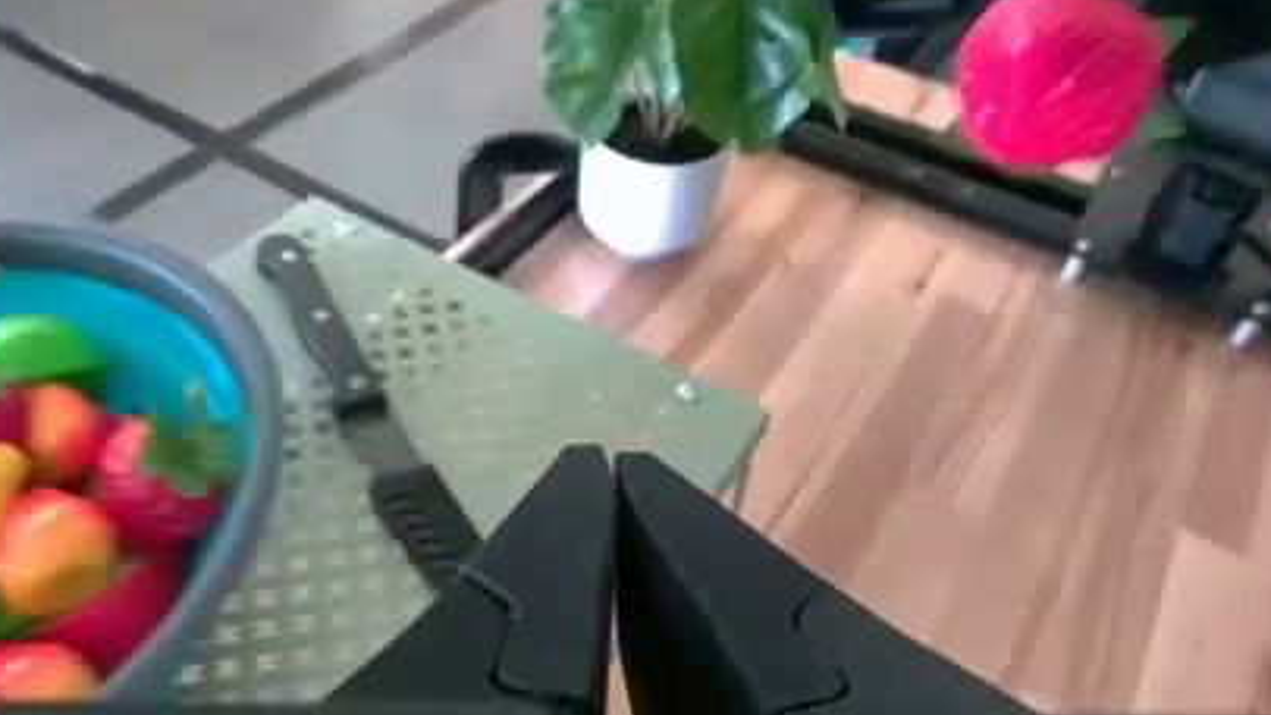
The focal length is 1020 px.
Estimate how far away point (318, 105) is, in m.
2.545
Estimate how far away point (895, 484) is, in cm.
55.5
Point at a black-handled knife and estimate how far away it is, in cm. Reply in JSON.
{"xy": [428, 525], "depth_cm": 34.0}
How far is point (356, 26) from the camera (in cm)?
286.5
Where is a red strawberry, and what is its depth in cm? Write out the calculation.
Pixel: (1062, 48)
Edge pixels: (955, 73), (1162, 73)
Size in pixels = 1162 - 955 = 207 px
Actual size ≈ 3.4 cm
Depth = focal length × actual size / size in pixels = 1020 × 3.4 / 207 = 16.8 cm
